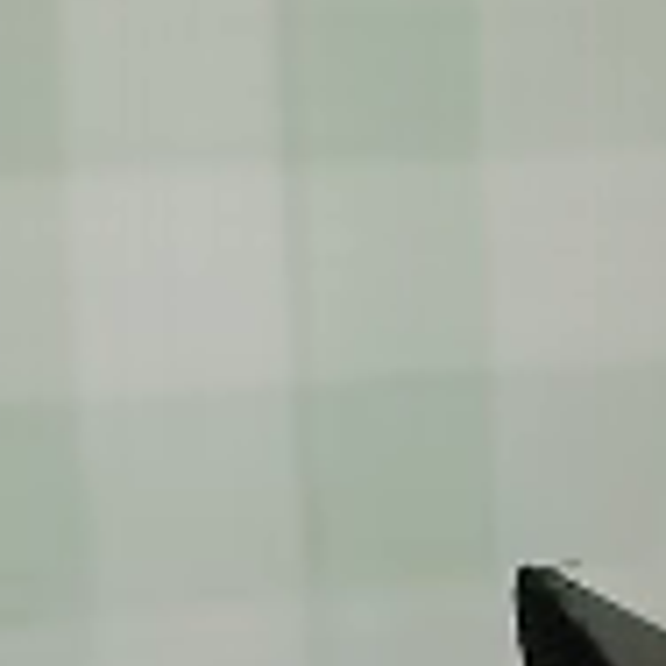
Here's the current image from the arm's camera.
Operator: Estimate the distance between the camera and the spot at <329, 393>. Measure in cm.
Robot: The spot at <329, 393> sits about 31.0 cm away.
Operator: What distance separates the spot at <513, 400> from the camera? Measure in cm.
Robot: The depth is 32.1 cm.
Operator: How much distance separates the camera from the spot at <598, 24>? Measure in cm.
Robot: Its depth is about 32.5 cm.
Operator: The spot at <223, 216> is less than 20 cm from camera, true? Write 1 for yes and 0 for no.
Robot: 0
Operator: What's the distance to the spot at <619, 343> from the camera position? Measure in cm.
Robot: Around 32.7 cm.
Operator: Tell me how far into the scene the spot at <350, 556> sits, measured from the camera. Measure in cm.
Robot: That's 31.2 cm.
Operator: So how far away from us is the spot at <194, 364> in this picture? Measure in cm.
Robot: The depth is 30.3 cm.
Operator: Not the pixel distance, the real one: how far is the spot at <513, 400> from the spot at <350, 556>? Measure in cm.
Robot: I'd say 4.2 cm.
